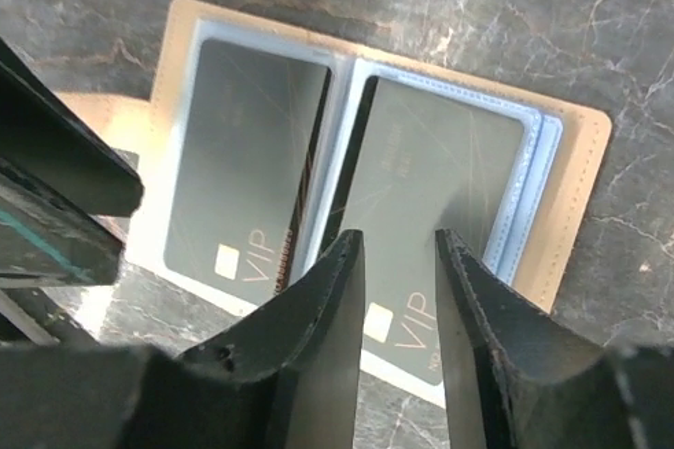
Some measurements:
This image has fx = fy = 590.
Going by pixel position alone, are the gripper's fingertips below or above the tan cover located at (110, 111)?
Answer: Below
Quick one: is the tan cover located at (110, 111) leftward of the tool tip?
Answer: Yes
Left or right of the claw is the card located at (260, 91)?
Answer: Left
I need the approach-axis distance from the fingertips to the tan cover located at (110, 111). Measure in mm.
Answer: 83 mm
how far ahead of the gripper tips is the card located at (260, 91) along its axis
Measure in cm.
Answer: 7.2 cm
